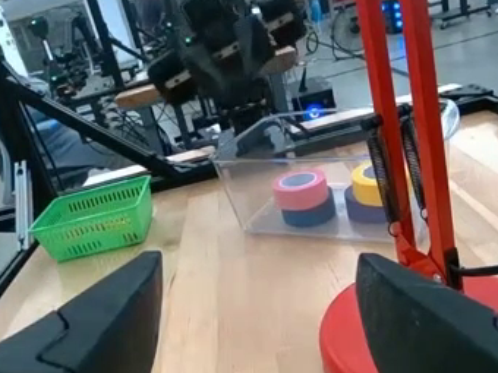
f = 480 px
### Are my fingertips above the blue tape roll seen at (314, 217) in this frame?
no

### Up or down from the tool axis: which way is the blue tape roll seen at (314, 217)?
down

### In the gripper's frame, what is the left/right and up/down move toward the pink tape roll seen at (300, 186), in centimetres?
right: 7.1 cm, then down: 10.6 cm

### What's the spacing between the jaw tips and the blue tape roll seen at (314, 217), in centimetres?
39.6 cm

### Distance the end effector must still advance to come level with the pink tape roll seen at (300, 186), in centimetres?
35.4 cm

